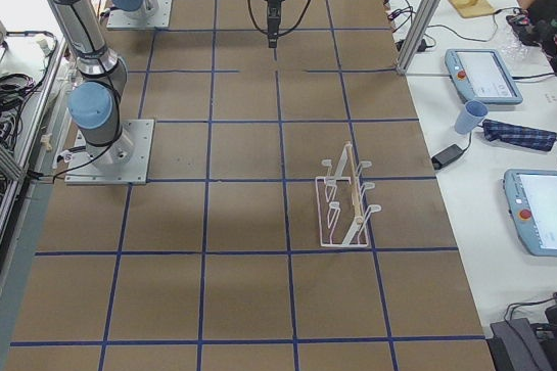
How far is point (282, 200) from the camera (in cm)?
114.3
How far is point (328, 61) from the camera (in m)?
1.44
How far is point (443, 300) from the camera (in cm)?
98.9
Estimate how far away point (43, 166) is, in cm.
217.4
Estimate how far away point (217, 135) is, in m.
1.27
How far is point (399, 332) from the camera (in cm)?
95.0
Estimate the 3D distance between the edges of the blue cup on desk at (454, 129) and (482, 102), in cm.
12.1
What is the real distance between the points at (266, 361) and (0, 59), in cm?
251.7
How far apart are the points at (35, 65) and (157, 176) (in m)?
1.78
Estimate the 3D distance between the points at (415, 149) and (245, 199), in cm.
58.1
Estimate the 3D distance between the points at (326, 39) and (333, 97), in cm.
31.5
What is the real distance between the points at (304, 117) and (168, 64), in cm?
56.3
